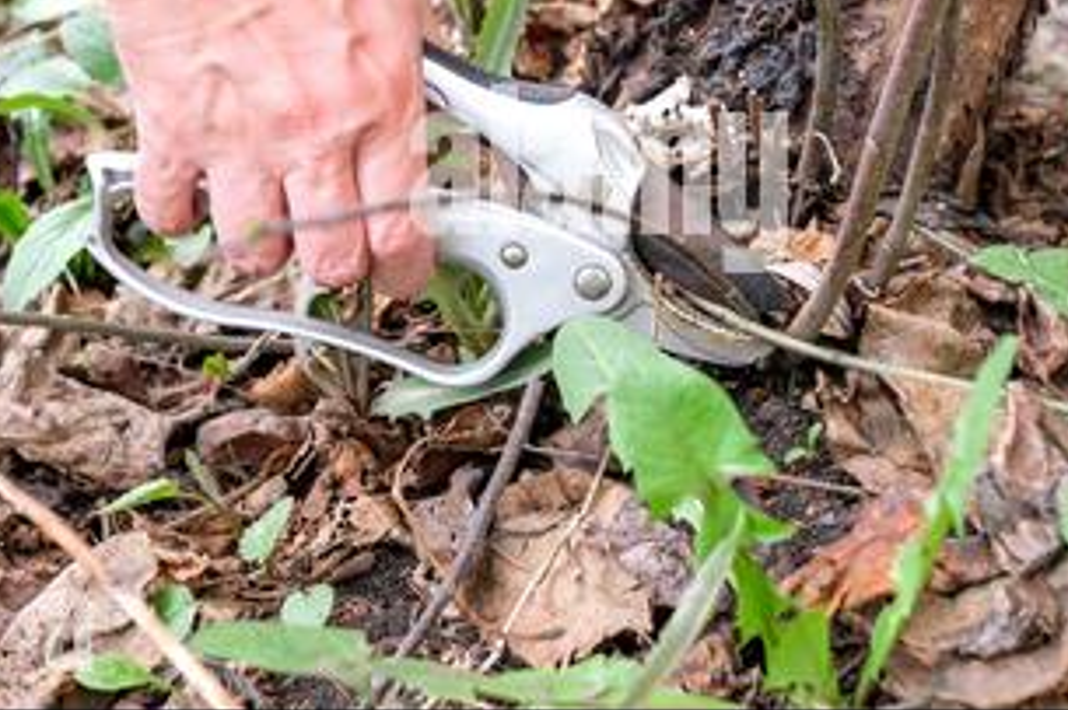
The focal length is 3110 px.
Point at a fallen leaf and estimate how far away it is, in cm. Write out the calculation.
Position in the image: (579, 578)
Endpoints: (421, 543), (684, 582)
Span in pixels = sqrt((684 - 421)^2 + (582 - 543)^2) = 266 px
Real span ≈ 7.5 cm
Distance from the camera = focal length * real span / span in pixels = 3110 * 7.5 / 266 = 87.7 cm
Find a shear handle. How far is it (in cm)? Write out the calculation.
Position in the image: (460, 232)
Endpoints: (96, 253), (621, 295)
Span in pixels = sqrt((621 - 96)^2 + (295 - 253)^2) = 527 px
Real span ≈ 15.0 cm
Distance from the camera = focal length * real span / span in pixels = 3110 * 15.0 / 527 = 88.5 cm
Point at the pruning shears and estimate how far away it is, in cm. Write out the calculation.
Position in the image: (523, 243)
Endpoints: (96, 229), (782, 292)
Span in pixels = sqrt((782 - 96)^2 + (292 - 229)^2) = 689 px
Real span ≈ 19.6 cm
Distance from the camera = focal length * real span / span in pixels = 3110 * 19.6 / 689 = 88.5 cm
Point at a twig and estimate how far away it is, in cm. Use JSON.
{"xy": [964, 386], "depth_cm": 83.1}
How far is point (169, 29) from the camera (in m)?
0.855
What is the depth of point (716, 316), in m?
0.893
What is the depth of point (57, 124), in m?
1.170
